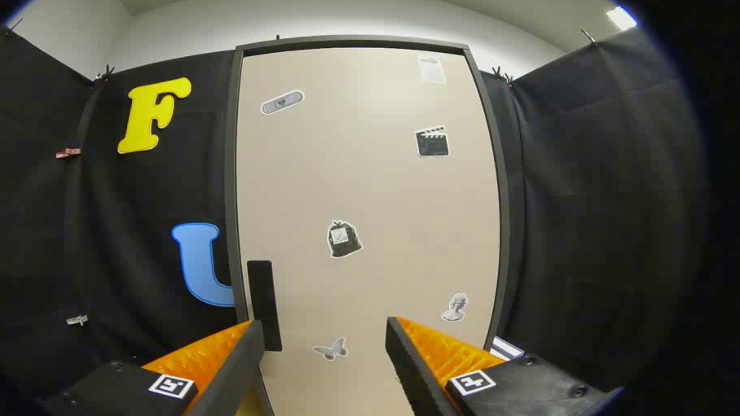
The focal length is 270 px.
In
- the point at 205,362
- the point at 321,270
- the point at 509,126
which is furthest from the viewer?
the point at 509,126

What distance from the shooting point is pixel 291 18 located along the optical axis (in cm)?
74.7

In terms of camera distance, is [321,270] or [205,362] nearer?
[205,362]

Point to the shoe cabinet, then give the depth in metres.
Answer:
(367,232), 0.304 metres

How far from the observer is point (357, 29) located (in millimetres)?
821

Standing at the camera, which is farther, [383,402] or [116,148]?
[116,148]

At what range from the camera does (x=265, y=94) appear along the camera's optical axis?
0.293m

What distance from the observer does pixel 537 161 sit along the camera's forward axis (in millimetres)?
845

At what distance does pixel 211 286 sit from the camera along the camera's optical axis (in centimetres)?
57.5

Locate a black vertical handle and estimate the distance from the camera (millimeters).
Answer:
[264, 304], 287 millimeters

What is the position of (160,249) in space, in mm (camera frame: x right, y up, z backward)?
(-557, -131, -548)

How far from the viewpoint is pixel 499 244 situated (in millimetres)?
322

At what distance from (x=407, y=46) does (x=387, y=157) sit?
8.05 inches

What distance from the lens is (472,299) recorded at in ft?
1.043

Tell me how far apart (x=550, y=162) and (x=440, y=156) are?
76.3 cm

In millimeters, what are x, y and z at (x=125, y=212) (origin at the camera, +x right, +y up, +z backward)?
(-677, -15, -518)

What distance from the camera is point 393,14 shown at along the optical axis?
88.0 centimetres

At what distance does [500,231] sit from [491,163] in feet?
0.333

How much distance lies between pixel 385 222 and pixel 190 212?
0.558 meters
